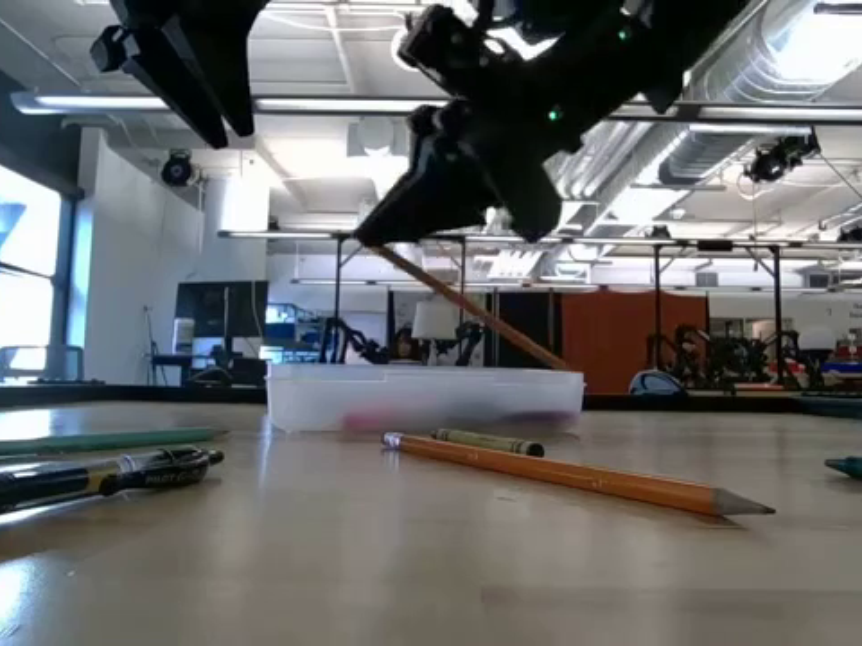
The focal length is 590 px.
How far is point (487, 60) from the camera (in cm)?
31.5
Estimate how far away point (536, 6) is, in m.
0.351
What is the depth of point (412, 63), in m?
0.364
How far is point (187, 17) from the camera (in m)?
0.329
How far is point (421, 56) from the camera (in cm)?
32.2
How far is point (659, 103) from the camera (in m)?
0.370
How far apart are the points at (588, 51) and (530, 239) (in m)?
0.127
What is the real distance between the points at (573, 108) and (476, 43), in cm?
7.4
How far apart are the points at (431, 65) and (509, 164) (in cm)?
8.6
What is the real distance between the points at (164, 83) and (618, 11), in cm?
29.4
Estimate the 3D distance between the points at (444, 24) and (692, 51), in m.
0.172
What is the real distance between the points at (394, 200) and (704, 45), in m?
0.220
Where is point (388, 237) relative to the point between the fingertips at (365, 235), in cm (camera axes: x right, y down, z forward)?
1.5, 0.2, -0.5
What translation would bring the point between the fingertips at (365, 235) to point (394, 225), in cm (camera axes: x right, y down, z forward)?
1.9, -0.5, -0.9
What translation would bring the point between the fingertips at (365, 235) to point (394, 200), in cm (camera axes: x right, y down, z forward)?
1.9, -2.1, -1.3
